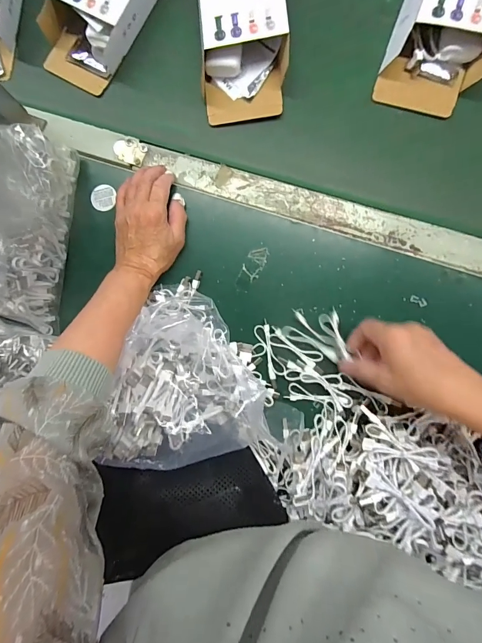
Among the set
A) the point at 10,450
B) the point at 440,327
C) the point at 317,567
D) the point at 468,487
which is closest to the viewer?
the point at 10,450

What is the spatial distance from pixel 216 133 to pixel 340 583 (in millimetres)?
463

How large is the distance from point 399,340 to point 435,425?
0.457 ft

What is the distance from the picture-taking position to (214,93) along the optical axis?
1.312 ft

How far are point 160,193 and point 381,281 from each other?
27.8 centimetres

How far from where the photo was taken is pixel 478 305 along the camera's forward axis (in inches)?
16.34

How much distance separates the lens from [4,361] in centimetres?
32.2

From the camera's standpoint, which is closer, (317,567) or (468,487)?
(317,567)

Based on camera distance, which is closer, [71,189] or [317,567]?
[317,567]

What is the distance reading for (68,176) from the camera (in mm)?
362

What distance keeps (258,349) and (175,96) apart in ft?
1.126

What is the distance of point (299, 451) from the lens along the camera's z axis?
15.67 inches

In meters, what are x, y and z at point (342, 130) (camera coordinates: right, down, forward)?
(0.128, -0.251, 0.426)

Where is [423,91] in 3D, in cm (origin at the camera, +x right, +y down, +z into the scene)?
(21.7, -28.3, 40.6)

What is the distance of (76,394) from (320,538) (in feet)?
0.786

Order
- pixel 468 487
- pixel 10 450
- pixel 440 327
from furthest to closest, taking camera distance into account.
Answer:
pixel 440 327 > pixel 468 487 > pixel 10 450

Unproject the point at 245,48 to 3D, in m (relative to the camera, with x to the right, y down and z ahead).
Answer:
(0.003, -0.345, 0.386)

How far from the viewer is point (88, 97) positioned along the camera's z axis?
0.397 meters

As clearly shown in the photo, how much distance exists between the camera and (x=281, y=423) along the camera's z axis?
1.342ft

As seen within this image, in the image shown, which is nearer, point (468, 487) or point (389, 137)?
point (468, 487)

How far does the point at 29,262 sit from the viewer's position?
0.338 meters

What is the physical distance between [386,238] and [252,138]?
0.207 meters

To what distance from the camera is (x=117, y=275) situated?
351 mm
